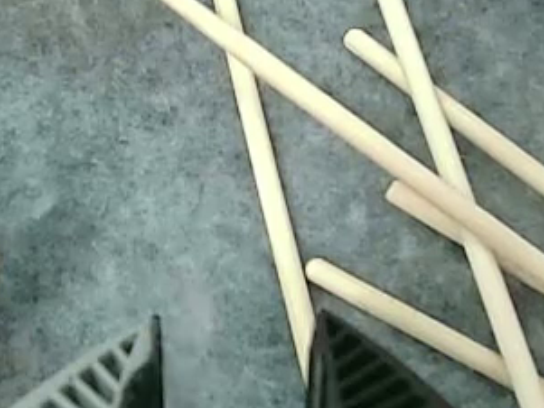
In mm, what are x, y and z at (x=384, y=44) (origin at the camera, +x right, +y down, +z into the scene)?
(27, -39, 200)

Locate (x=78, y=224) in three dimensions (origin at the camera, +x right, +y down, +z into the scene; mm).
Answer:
(-44, 5, 185)

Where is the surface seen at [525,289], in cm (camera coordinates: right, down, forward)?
(5.5, 1.9, 17.8)

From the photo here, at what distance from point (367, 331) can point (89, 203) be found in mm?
69

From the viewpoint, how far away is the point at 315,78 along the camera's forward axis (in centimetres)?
19.6

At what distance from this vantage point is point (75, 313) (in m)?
0.179

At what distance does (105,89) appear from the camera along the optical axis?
19.5 centimetres

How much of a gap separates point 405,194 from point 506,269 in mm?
27

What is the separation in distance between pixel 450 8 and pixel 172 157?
0.078 metres

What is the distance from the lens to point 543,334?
0.176 m

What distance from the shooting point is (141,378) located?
0.113 m

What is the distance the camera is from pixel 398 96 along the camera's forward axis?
0.641 feet

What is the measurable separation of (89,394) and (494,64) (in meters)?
0.133

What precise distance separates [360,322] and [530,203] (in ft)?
0.158

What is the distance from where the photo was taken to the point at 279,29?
0.658 ft

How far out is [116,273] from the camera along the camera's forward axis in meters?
0.181

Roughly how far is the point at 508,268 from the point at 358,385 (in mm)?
76

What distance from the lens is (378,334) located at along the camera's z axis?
0.175m
